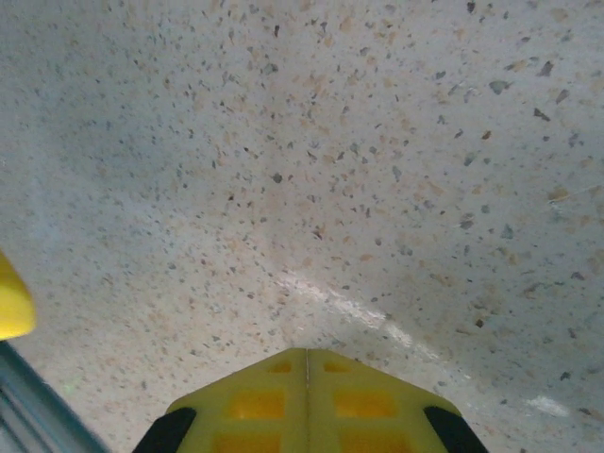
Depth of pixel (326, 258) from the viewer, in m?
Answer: I'd estimate 0.122 metres.
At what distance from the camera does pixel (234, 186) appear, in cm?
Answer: I'd estimate 13.9 centimetres.
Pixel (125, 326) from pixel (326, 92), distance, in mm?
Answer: Roughly 157 millimetres.
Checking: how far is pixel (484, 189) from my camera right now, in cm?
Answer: 9.4 centimetres.
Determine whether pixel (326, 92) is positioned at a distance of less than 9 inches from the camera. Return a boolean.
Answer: True
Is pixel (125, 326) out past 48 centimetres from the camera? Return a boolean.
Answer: False
